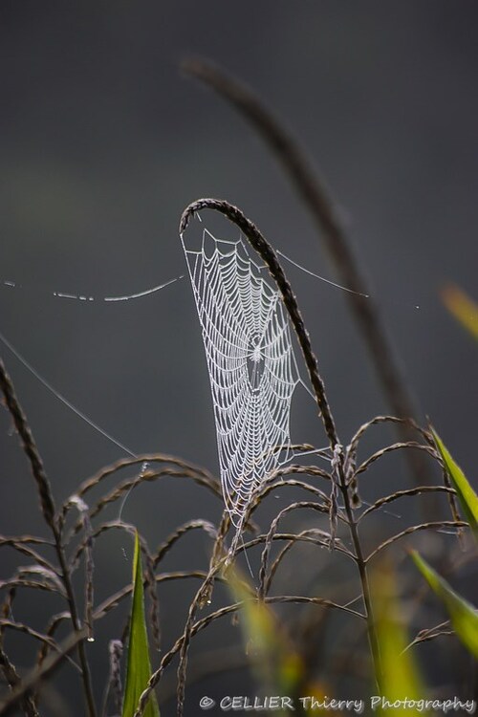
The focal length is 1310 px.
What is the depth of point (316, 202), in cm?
103.5
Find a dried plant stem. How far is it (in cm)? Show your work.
Position in the image: (328, 233)
Endpoints: (199, 58), (428, 480)
Size in pixels = √((428 − 199)² + (480 − 58)²) = 480 px
True size ≈ 38.0 cm
Depth = focal length × true size / size in pixels = 1310 × 38.0 / 480 = 103.7 cm
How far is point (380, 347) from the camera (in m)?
0.997
